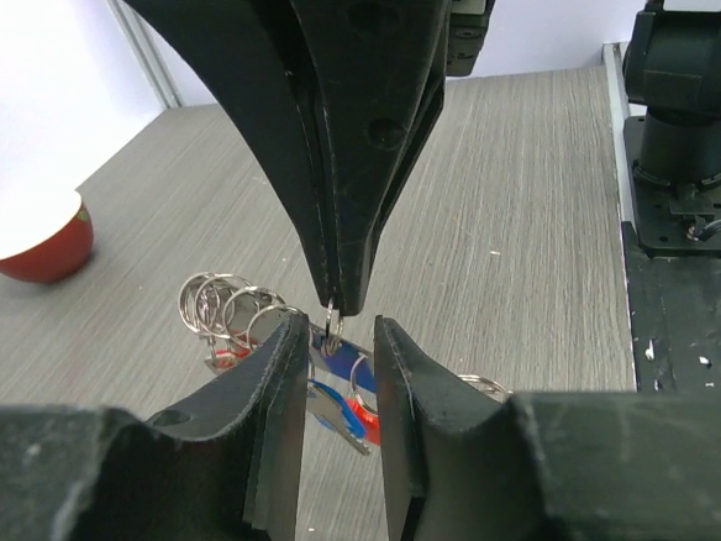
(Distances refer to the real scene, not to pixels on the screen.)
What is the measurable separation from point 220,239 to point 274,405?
455mm

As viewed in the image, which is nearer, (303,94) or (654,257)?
(303,94)

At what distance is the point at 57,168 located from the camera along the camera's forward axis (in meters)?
0.704

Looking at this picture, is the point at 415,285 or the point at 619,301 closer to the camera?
the point at 619,301

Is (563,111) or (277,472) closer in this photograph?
(277,472)

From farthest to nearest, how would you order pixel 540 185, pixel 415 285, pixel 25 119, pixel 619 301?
pixel 25 119 → pixel 540 185 → pixel 415 285 → pixel 619 301

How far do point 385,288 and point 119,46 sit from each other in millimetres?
694

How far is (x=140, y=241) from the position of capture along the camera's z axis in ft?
1.796

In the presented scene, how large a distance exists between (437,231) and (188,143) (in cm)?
45.8

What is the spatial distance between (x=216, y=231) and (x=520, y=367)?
34.9cm

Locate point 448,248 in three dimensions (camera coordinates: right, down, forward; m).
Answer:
(0.076, -0.019, 0.422)

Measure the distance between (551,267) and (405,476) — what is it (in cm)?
33.6

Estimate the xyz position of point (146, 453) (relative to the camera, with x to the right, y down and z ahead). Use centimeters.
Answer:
(-1.7, 1.5, 3.8)

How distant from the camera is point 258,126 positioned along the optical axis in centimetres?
10.5

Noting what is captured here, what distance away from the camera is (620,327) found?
1.069 ft

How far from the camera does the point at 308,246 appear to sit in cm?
13.8

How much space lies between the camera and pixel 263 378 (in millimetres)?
93

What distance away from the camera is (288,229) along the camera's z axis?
1.636 feet

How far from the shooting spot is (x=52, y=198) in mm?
548

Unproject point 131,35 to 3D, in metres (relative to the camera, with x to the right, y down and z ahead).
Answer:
(-0.389, -0.399, 0.804)

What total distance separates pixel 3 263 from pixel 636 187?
59.5 centimetres

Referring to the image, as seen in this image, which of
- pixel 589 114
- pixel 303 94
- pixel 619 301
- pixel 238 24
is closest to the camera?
pixel 238 24

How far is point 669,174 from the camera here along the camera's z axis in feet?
1.286
